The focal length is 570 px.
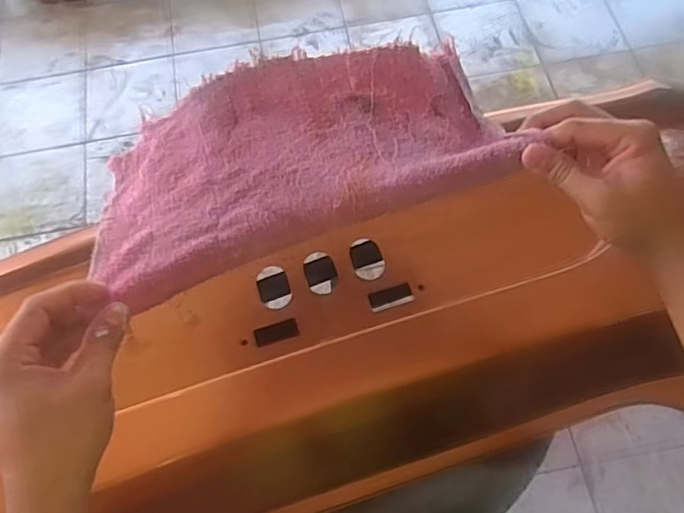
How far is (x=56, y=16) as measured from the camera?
2286 millimetres

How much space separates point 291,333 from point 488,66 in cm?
166.4

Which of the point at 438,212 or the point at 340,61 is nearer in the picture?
the point at 340,61

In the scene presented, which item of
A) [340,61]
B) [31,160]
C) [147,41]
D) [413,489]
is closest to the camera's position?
[340,61]

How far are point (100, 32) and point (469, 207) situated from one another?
2065 millimetres

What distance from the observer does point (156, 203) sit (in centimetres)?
42.9

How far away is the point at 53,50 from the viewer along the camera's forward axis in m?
2.190

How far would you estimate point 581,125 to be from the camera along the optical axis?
387 mm

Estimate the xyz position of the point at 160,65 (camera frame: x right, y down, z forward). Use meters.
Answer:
(-0.676, -0.712, 2.125)

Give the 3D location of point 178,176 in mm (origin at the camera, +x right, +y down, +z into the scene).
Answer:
(-126, -62, 439)

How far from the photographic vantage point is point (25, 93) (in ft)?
6.768

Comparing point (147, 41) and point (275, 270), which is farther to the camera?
point (147, 41)

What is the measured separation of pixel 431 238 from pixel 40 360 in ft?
1.513

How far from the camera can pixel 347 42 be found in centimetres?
206.8

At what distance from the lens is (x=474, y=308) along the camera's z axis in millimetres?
701

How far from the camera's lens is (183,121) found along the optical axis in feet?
1.523

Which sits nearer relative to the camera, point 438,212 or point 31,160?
point 438,212

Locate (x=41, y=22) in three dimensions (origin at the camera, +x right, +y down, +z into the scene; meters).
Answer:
(-1.202, -0.936, 2.278)

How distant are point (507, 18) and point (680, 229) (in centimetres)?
200.3

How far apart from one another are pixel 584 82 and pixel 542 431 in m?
1.633

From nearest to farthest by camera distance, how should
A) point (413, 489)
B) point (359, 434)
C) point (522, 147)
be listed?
point (522, 147)
point (413, 489)
point (359, 434)

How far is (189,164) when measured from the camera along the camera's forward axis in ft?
1.451

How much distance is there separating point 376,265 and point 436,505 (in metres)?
0.279
